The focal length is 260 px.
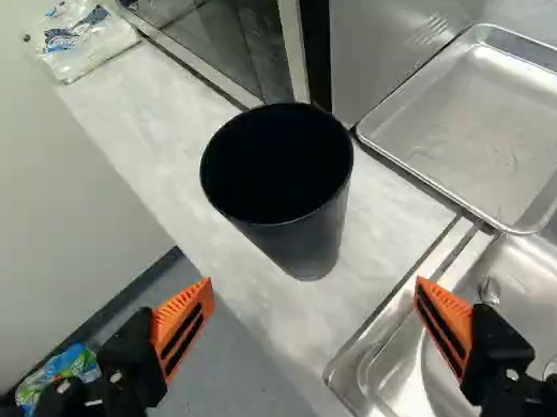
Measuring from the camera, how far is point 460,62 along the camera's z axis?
1.252ft

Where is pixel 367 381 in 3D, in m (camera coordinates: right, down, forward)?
(0.083, 0.162, 0.219)

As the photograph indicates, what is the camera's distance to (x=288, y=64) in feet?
0.759

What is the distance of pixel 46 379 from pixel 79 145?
2.710 ft

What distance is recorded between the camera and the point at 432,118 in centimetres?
34.3

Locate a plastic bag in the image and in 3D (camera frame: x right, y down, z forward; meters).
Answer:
[80,39], at (-0.368, -0.317, 0.541)

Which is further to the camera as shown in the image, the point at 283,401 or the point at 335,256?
the point at 283,401

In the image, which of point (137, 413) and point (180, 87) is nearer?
point (137, 413)

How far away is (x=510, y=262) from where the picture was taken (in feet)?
1.304

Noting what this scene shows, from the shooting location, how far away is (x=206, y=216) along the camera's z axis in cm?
34.4

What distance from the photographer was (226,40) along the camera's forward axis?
294 millimetres

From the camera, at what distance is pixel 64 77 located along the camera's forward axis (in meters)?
0.534

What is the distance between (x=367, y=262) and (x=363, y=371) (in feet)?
0.350

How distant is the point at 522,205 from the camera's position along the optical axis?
0.256m

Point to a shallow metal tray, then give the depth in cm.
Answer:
[484, 119], 32.5 cm

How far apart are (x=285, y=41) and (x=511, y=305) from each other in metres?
0.515

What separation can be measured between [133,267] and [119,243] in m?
0.174

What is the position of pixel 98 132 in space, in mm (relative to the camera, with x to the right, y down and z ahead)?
(-292, -123, 466)

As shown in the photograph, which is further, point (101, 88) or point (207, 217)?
point (101, 88)
